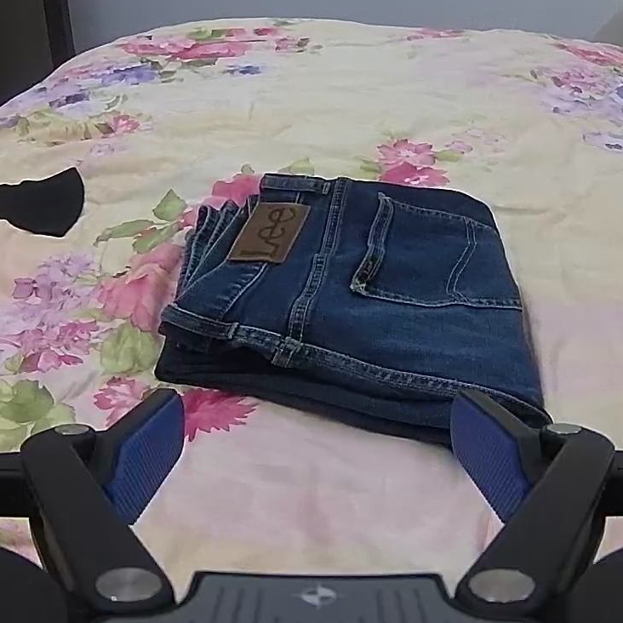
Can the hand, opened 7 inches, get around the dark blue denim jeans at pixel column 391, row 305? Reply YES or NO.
NO.
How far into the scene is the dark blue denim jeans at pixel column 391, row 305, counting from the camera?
17.7 inches.
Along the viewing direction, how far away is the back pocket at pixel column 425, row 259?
20.0 inches.
